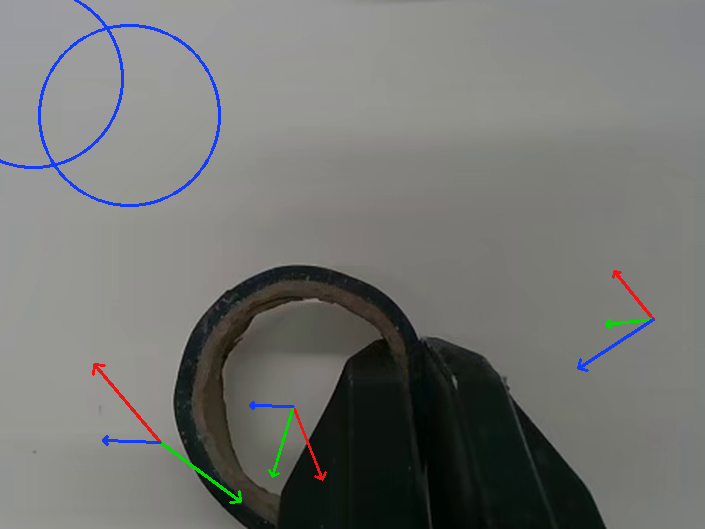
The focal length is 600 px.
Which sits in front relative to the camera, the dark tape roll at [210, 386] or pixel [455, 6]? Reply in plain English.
Out of the dark tape roll at [210, 386] and pixel [455, 6], closest to the camera is the dark tape roll at [210, 386].
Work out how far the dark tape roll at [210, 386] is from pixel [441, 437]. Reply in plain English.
The segment joining the dark tape roll at [210, 386] and pixel [441, 437] has a length of 38 mm.
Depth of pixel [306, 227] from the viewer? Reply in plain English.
The distance from the camera to pixel [306, 227] is 110 mm.
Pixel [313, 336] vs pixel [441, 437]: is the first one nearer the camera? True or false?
false
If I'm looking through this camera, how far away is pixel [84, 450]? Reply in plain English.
By my estimate, pixel [84, 450] is 100 mm from the camera.
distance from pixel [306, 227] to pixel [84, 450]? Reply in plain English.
A string stretched from pixel [306, 227] to pixel [84, 450] would measure 54 mm.
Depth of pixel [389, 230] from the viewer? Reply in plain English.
Pixel [389, 230] is at a depth of 108 mm.
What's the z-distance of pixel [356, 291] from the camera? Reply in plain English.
The depth of pixel [356, 291] is 92 mm.
